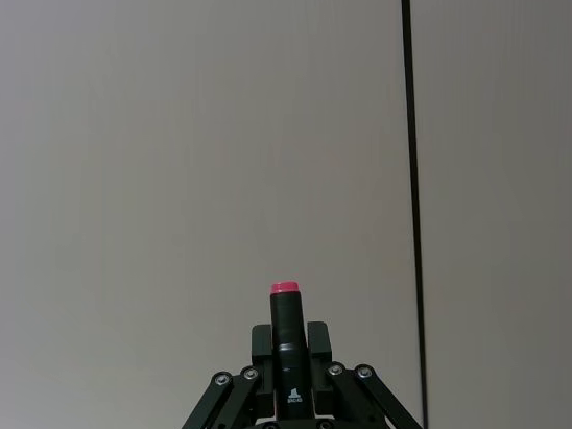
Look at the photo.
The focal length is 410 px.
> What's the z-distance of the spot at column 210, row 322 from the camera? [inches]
It's 12.2 inches away.
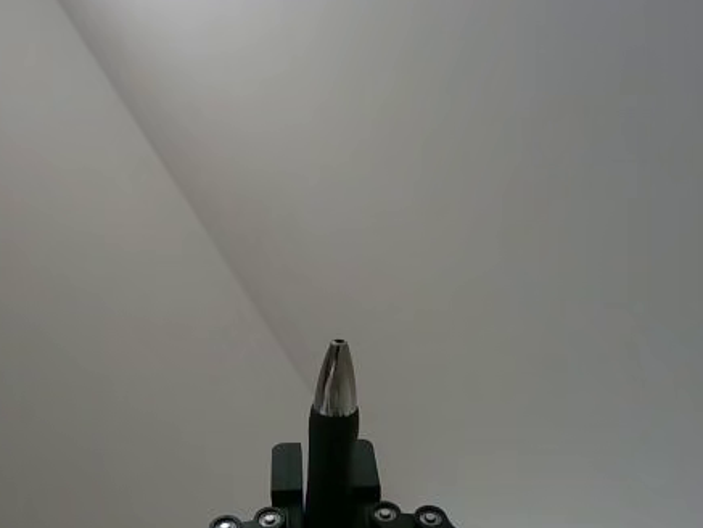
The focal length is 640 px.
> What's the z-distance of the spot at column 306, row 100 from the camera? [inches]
It's 21.0 inches away.
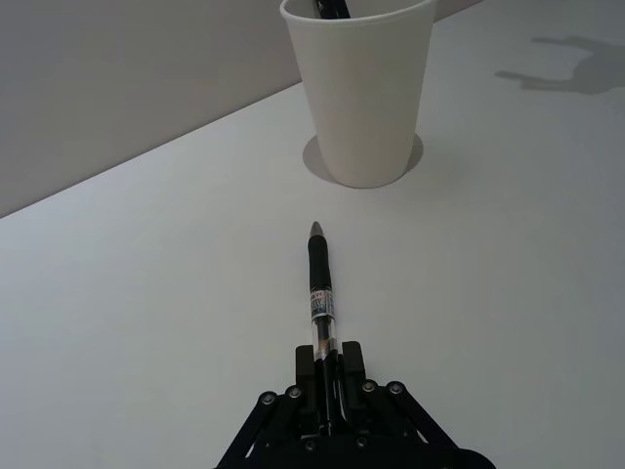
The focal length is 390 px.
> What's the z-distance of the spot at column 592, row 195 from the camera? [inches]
It's 9.4 inches away.
